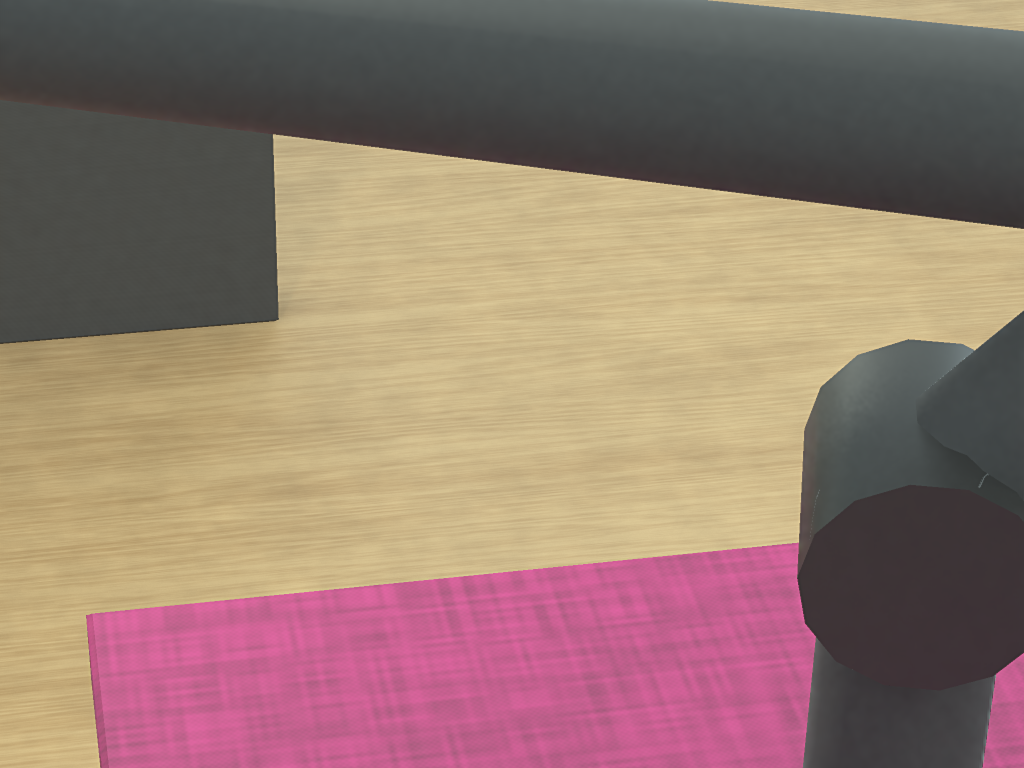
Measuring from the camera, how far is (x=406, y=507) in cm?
246.2

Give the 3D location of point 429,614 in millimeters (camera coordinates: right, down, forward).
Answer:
(-26, 71, 841)

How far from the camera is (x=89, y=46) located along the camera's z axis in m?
0.628

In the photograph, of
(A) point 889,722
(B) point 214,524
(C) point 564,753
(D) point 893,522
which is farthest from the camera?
(B) point 214,524

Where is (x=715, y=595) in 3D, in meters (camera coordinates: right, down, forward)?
(0.064, 0.066, 0.853)

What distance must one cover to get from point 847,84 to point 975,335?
221.4 centimetres

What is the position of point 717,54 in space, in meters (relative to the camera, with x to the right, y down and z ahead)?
(0.043, -0.069, 0.570)

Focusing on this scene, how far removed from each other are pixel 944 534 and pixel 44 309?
2.181 m

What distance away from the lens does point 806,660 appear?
0.826m

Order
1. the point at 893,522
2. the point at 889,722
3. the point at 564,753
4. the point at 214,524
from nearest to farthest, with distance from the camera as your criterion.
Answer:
1. the point at 893,522
2. the point at 889,722
3. the point at 564,753
4. the point at 214,524

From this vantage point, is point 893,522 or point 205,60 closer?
point 893,522

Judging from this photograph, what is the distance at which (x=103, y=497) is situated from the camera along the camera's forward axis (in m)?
2.466

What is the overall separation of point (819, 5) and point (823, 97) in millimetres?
2894

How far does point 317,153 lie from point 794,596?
2.234 meters

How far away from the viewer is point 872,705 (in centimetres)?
60.1

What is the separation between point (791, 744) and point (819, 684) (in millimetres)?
182

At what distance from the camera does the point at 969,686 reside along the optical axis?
1.965 ft

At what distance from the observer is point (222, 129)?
260.4 centimetres

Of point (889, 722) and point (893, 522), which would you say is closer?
point (893, 522)

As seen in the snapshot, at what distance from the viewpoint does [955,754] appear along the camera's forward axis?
23.96 inches

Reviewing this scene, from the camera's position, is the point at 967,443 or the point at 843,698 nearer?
the point at 967,443

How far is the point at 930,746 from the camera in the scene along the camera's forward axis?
1.983 ft
